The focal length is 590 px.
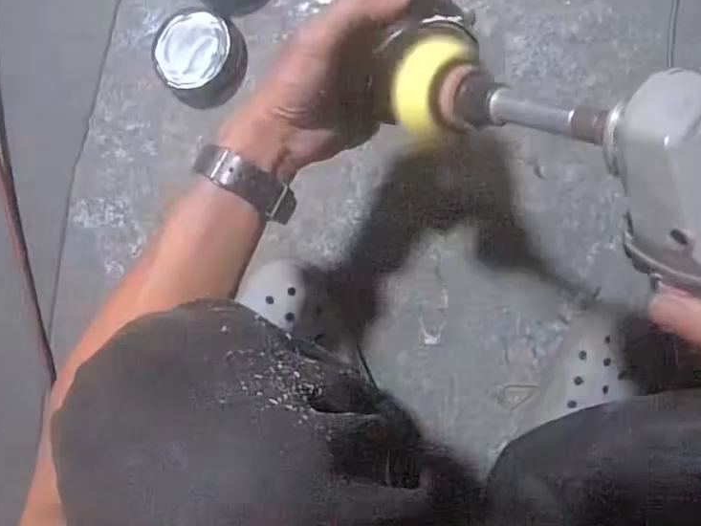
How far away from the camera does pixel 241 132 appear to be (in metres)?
0.355

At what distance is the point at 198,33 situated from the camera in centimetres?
55.5

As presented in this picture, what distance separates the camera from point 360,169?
1.972ft

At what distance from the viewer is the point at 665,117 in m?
0.203

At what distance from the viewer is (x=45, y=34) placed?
24.14 inches

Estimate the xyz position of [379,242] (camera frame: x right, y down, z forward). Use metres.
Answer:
(0.030, -0.021, 0.607)

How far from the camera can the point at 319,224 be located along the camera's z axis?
0.611 m

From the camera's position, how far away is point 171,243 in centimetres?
33.9

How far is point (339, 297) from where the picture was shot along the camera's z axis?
23.86 inches

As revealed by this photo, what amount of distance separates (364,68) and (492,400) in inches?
15.67

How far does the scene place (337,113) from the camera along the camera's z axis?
1.219ft

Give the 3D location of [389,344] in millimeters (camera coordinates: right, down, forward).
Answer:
(41, 86, 618)

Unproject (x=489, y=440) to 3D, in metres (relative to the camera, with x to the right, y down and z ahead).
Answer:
(0.151, 0.197, 0.619)
